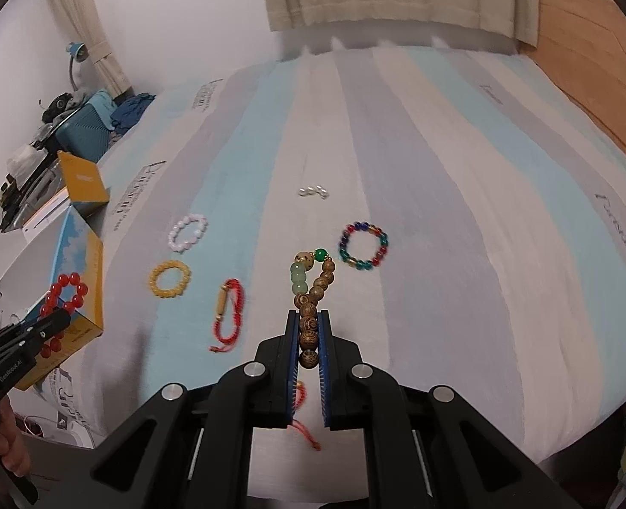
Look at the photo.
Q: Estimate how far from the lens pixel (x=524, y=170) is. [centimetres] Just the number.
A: 35.4
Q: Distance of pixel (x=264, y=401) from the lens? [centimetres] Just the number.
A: 6.6
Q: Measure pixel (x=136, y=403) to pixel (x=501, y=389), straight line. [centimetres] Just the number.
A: 41.2
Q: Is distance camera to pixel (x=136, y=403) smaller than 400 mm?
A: yes
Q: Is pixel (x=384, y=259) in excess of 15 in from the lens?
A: no
